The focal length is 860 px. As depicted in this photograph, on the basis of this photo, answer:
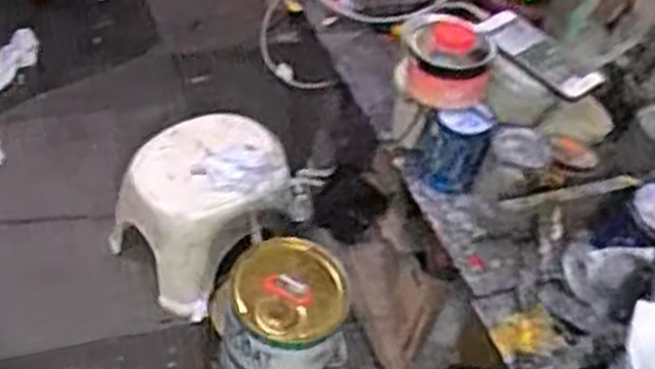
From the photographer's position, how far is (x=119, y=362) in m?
1.503

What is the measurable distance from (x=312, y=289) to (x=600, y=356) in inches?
16.15

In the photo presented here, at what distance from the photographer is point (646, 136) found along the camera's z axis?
3.725ft

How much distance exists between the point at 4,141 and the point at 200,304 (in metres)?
0.630

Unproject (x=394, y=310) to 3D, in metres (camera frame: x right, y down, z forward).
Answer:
(0.113, 0.212, 1.461)

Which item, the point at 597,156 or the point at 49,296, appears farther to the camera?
the point at 49,296

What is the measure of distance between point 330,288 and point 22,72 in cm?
129.2

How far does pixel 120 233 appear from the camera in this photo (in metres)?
1.652

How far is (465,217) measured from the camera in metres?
1.089

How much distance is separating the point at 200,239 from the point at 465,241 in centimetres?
64.1

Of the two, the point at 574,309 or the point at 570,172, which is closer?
the point at 574,309

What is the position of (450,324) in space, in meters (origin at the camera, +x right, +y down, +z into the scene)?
(0.178, 0.203, 1.263)

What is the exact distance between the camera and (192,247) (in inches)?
62.10

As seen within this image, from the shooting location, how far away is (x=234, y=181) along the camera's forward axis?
157.5cm

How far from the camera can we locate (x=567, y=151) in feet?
3.644

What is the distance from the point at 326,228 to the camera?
1614 millimetres

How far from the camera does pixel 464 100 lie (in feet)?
3.505

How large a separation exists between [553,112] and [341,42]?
35.3cm

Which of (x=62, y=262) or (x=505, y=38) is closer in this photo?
(x=505, y=38)

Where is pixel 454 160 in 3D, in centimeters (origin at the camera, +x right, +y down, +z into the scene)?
(15.6, -3.0, 109.4)

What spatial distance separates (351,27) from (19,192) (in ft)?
2.826

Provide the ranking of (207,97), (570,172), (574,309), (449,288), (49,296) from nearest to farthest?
1. (574,309)
2. (570,172)
3. (449,288)
4. (49,296)
5. (207,97)

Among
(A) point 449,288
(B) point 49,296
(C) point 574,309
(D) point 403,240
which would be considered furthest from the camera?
(B) point 49,296
